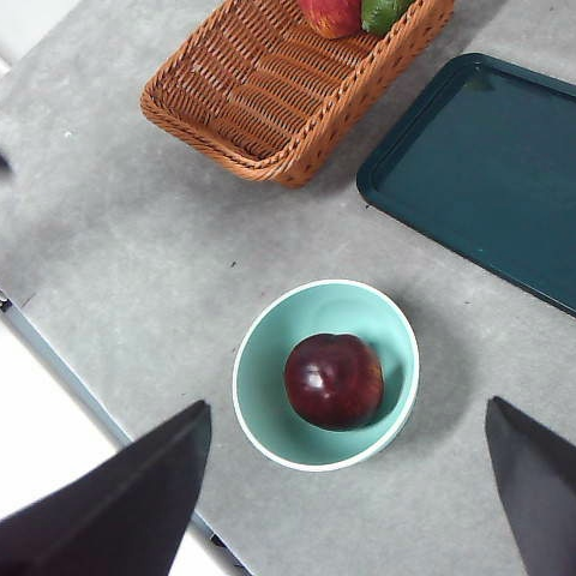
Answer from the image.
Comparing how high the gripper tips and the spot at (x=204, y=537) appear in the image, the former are higher.
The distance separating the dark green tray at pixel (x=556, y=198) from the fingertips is 31.7 centimetres.
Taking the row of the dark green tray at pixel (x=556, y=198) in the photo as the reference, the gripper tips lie below it.
